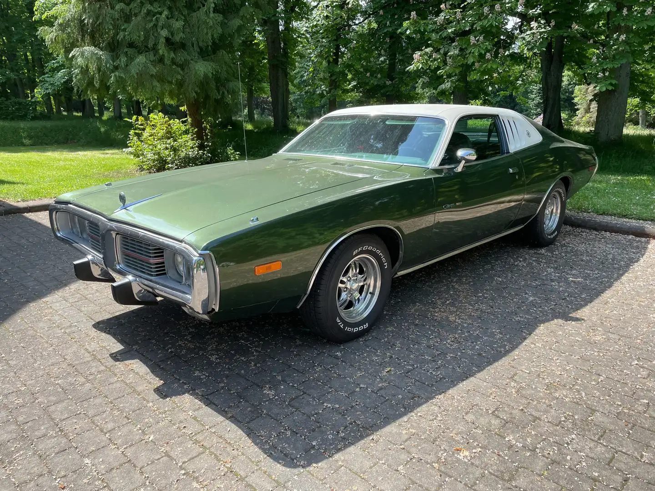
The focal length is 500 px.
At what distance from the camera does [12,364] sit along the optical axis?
326 centimetres

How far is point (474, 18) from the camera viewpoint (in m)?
11.5

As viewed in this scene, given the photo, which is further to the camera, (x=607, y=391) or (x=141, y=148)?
(x=141, y=148)

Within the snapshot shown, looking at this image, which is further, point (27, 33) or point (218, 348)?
point (27, 33)

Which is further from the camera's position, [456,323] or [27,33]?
[27,33]

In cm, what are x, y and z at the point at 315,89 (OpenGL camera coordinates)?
(-43, 582, -1867)

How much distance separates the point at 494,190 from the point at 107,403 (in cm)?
348

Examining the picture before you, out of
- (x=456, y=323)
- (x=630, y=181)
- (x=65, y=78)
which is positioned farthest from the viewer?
(x=65, y=78)

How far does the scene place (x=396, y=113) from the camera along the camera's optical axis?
14.7ft

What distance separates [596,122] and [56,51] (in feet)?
45.0

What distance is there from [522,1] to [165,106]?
58.1 feet

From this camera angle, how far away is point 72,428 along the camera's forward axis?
8.62 feet

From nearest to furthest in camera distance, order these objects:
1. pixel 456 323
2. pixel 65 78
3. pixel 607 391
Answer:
pixel 607 391 < pixel 456 323 < pixel 65 78

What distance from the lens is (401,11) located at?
15.0m

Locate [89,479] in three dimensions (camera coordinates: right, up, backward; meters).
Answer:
(-1.08, -1.06, -2.28)

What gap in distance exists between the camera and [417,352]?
343 centimetres

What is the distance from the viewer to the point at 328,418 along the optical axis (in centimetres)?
272

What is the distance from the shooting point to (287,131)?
61.1 ft

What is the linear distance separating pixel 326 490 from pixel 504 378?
4.77 ft

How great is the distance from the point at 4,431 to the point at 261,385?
1356 millimetres

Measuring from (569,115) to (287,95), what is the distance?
106ft

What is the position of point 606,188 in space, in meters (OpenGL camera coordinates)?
(4.86, 0.99, -8.73)

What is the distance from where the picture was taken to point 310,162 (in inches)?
172
